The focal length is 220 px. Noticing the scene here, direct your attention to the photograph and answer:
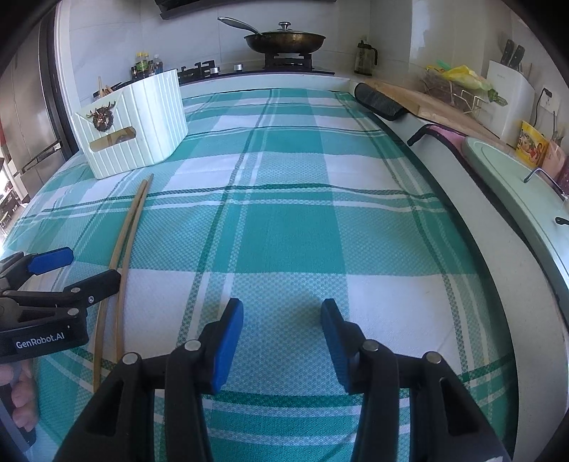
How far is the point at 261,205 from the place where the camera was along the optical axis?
0.186 m

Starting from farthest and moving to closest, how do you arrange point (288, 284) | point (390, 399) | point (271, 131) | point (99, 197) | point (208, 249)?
point (271, 131)
point (99, 197)
point (208, 249)
point (288, 284)
point (390, 399)

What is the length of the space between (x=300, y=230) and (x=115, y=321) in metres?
0.156

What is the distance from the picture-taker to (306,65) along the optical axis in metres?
0.618

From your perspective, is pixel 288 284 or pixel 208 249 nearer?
pixel 288 284

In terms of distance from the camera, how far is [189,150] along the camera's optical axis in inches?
10.69

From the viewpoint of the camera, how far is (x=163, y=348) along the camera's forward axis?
0.108m

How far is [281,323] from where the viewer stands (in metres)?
0.120

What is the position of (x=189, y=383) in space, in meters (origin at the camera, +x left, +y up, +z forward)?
(0.029, -0.043, 0.054)

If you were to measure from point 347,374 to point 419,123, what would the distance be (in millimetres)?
287

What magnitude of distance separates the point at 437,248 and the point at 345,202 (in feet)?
0.299

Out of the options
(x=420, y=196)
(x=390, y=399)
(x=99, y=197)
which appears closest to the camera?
(x=390, y=399)

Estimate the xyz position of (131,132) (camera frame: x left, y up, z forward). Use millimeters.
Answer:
(196, 148, 208)

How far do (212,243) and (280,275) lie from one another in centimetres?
5.9

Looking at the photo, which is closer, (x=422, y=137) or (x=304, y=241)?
(x=304, y=241)

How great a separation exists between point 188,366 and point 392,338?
108 mm

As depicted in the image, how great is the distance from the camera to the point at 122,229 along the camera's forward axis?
17.1cm

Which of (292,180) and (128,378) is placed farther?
(292,180)

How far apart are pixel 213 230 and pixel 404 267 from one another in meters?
0.148

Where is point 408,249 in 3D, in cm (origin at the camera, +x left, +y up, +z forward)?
(-9.8, -0.3, 14.9)

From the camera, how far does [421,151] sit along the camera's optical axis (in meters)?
0.210

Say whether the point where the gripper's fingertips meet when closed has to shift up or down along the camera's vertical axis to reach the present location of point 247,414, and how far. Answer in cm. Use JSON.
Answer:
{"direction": "down", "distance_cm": 4.9}

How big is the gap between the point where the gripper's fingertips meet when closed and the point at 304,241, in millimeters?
51

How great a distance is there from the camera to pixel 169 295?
5.16 inches

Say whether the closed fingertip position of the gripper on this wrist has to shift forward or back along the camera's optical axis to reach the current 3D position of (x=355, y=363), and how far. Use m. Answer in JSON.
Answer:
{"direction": "back", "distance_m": 0.061}

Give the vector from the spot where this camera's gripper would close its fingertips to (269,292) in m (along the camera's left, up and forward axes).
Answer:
(0.008, 0.008, 0.003)

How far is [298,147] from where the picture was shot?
258mm
